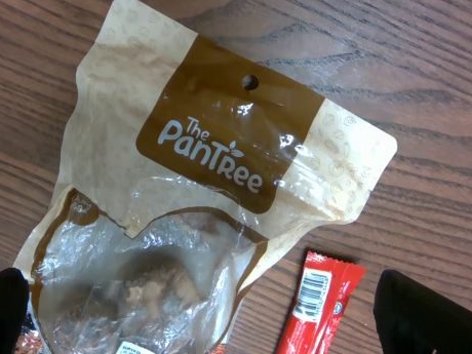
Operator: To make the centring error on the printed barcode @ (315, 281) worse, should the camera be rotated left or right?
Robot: left
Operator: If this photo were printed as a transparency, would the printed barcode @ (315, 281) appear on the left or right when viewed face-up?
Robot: right
